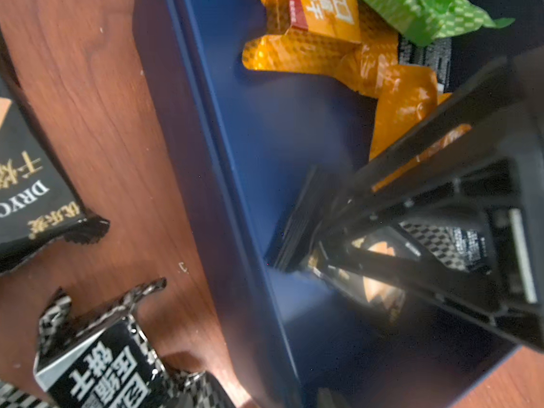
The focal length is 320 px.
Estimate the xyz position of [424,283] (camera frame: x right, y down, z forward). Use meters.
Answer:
(0.055, 0.028, 0.119)

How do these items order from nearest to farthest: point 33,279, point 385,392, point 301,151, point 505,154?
point 505,154 → point 33,279 → point 385,392 → point 301,151

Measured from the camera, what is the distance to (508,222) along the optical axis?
0.094 metres

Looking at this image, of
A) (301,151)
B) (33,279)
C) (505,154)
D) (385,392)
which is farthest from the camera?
(301,151)

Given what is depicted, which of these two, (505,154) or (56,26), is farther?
(56,26)

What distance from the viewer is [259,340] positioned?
4.02 inches

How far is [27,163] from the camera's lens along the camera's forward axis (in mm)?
103

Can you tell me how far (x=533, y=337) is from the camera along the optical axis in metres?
0.098

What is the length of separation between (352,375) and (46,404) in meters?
0.127

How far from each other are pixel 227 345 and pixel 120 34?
13.3 cm

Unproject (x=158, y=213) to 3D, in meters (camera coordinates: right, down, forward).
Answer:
(-0.048, 0.004, 0.133)

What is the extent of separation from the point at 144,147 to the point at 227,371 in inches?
3.91

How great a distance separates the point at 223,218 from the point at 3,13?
0.361 ft

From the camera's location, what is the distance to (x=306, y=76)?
171 mm

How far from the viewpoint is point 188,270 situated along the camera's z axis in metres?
0.137

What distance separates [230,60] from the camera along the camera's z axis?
0.152 meters

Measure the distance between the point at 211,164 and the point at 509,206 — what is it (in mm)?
83

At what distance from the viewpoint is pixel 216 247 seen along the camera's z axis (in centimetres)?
11.3

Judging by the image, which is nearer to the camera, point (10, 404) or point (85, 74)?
point (10, 404)

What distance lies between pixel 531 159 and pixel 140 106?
0.133 meters

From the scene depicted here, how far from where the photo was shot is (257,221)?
0.152 metres

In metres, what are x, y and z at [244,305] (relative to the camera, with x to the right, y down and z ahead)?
(-0.009, 0.032, 0.105)

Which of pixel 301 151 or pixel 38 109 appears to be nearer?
pixel 38 109
